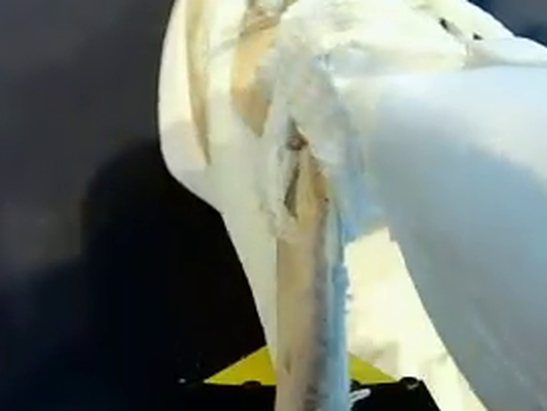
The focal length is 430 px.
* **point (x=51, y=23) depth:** 16cm
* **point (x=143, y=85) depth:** 17cm
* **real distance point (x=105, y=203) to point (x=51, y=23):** 9cm
